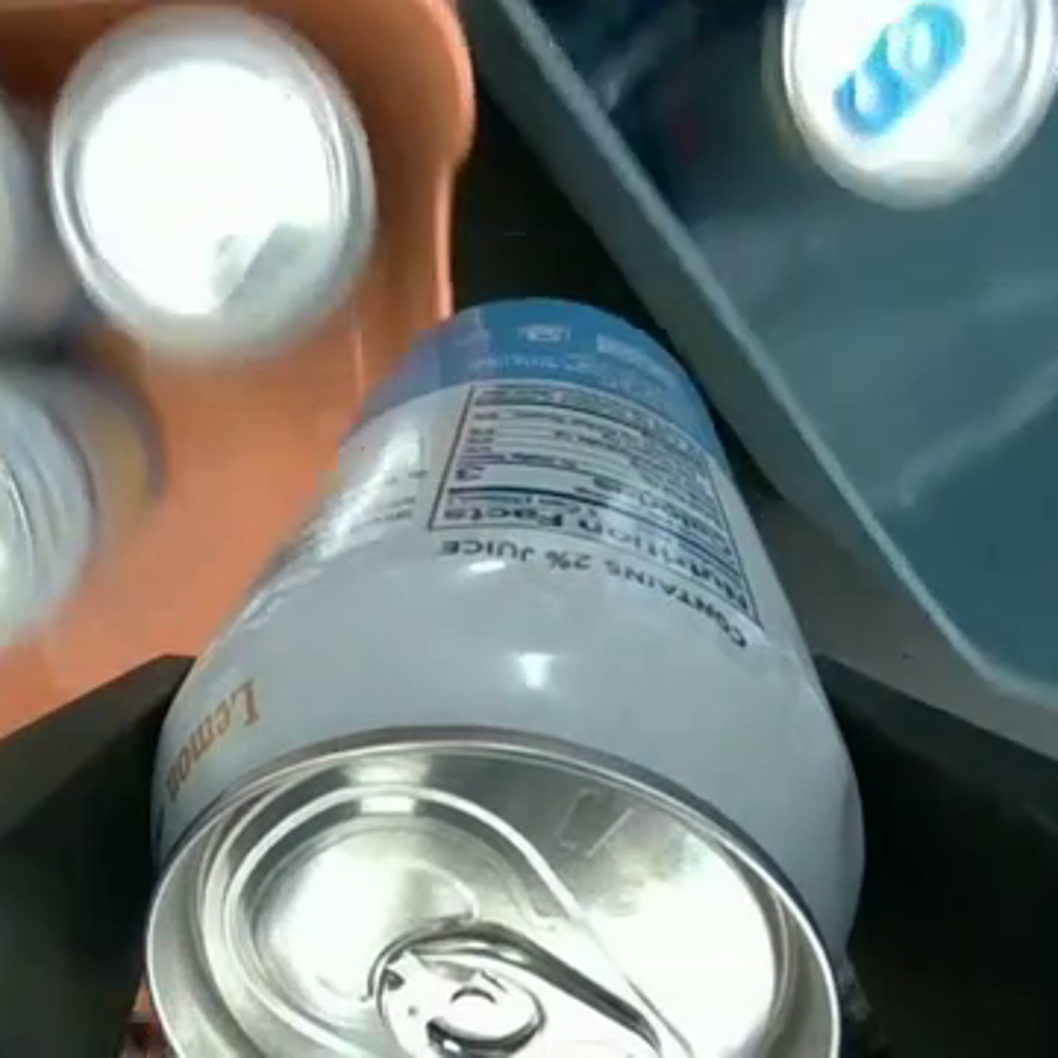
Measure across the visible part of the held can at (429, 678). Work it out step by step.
True size ≈ 5.5 cm
Endpoints: (189, 678), (818, 678)
Size in the image = 818 − 189 = 629 px
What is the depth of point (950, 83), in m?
0.175
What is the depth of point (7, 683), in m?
0.322
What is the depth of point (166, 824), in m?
0.078
